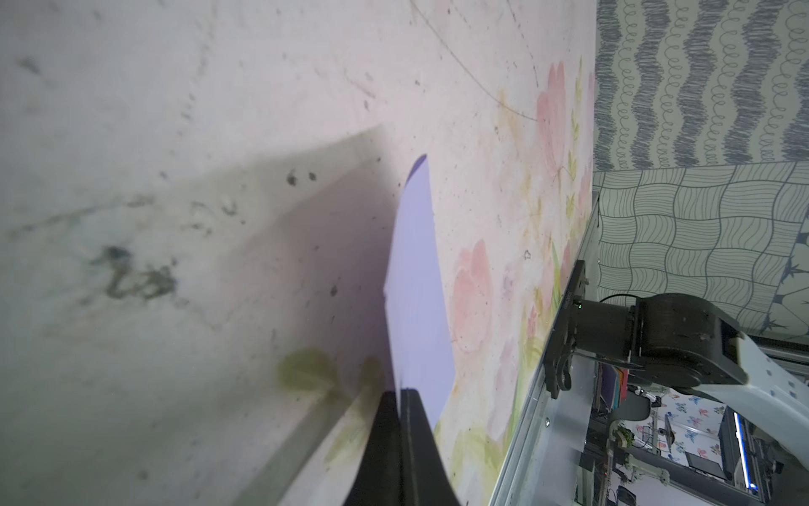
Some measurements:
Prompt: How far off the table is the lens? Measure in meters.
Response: 0.074 m

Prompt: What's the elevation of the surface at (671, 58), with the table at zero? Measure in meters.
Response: 0.086 m

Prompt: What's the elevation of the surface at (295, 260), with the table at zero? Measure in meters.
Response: 0.000 m

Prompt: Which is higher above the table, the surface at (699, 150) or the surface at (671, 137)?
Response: the surface at (699, 150)

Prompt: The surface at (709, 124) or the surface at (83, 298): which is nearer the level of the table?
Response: the surface at (83, 298)

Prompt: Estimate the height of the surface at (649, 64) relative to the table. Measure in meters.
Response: 0.061 m

